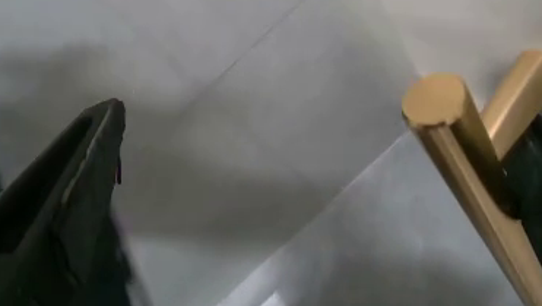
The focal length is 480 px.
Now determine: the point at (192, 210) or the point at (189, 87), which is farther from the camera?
the point at (192, 210)

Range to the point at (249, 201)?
83.8 cm

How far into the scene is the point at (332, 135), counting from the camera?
81.4 cm

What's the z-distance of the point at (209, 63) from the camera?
64.1 cm

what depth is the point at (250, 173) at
79.6 cm

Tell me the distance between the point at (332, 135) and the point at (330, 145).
2.2 cm

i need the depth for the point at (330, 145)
82.8 cm

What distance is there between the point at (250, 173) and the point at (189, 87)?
20.7 cm

